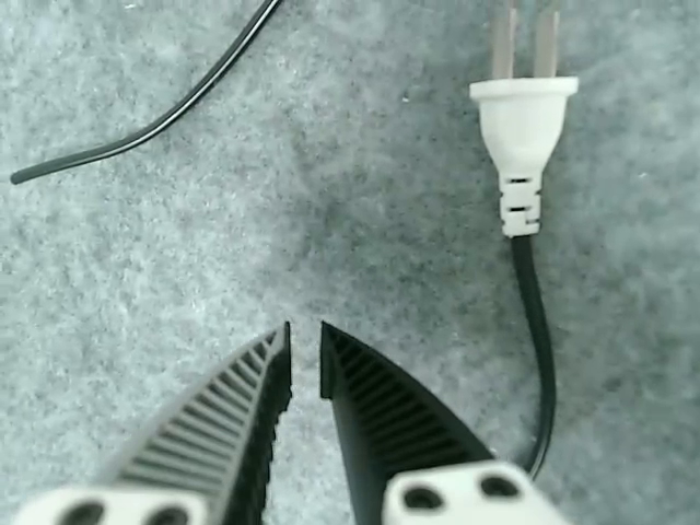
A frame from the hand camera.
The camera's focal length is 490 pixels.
[request] Does point x=430, y=357 fall at a range of less than 8 cm from the camera?
[reply] no
[request] Report the depth value at point x=368, y=74. (Unit: centimeters)
[reply] It's 14.1 cm away.
[request] I'd like the distance from the camera to point x=137, y=235. (Unit: centimeters)
[reply] About 16.6 cm.
[request] What's the straight distance from point x=98, y=155 over to point x=137, y=235? (Unit: centimeters)
[reply] Roughly 3.0 cm.
[request] How far is point x=597, y=19 from where the picture was taken? (Unit: centimeters)
[reply] 12.3 cm from the camera.
[request] Is point x=306, y=113 or is point x=68, y=114 the farther one from the camera?
[reply] Point x=68, y=114 is further away.
[request] Tell me the distance from the viewpoint to point x=98, y=155. (Unit: centimeters)
[reply] 16.8 cm or so.
